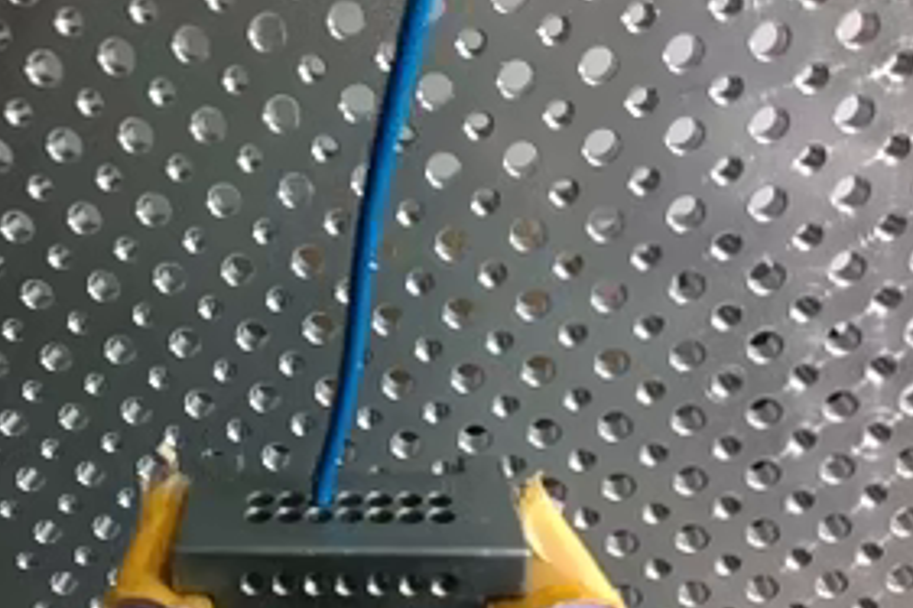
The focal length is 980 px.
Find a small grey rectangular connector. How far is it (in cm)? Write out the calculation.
Location: (411, 554)
Edges: (177, 540), (528, 554)
Apparent size = sqrt((528 - 177)^2 + (554 - 540)^2) = 351 px
Actual size ≈ 4.1 cm
Depth = focal length * actual size / apparent size = 980 * 4.1 / 351 = 11.4 cm
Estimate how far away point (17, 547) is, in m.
0.32
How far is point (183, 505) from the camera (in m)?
0.12
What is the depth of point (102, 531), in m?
0.32
